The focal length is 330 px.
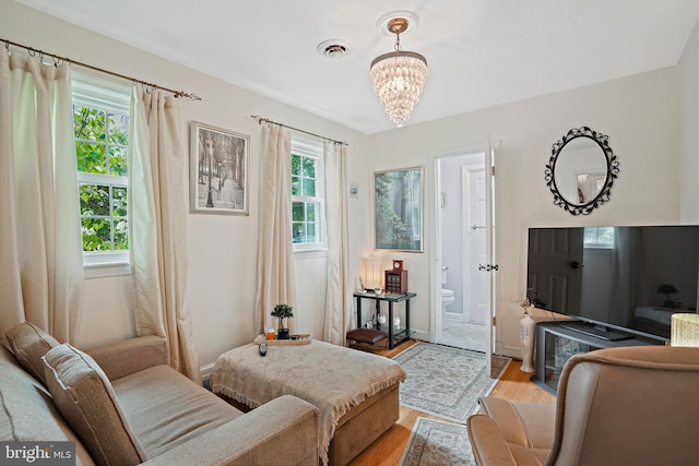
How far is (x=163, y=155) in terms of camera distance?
2.32m

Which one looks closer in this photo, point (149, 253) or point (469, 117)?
point (149, 253)

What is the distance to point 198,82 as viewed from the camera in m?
2.65

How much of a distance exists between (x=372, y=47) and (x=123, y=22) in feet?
5.30

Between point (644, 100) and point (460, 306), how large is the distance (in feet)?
10.9

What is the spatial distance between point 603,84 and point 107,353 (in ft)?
14.1

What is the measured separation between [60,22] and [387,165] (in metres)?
3.25

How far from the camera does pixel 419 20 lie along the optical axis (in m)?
2.06

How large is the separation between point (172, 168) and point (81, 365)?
5.28ft

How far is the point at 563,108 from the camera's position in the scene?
10.3 ft

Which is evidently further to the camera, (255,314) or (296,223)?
(296,223)

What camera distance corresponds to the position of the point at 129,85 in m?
2.27

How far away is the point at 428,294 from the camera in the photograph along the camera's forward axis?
13.2 ft

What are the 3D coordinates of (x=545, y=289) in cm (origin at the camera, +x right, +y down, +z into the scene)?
(177, 51, 301)

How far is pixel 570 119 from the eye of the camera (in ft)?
10.2

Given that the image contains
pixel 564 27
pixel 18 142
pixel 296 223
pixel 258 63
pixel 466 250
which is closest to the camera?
pixel 18 142

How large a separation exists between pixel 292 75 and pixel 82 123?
1547 mm

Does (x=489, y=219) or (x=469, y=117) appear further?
(x=469, y=117)

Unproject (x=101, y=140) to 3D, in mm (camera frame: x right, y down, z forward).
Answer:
(-1697, -634, 2275)

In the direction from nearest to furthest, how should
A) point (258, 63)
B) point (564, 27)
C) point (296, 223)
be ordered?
point (564, 27) → point (258, 63) → point (296, 223)

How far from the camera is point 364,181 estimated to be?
4.40 m

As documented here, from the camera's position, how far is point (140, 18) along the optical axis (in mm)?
2062

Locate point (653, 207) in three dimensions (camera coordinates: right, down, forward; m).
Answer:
(2.49, -0.21, 2.73)
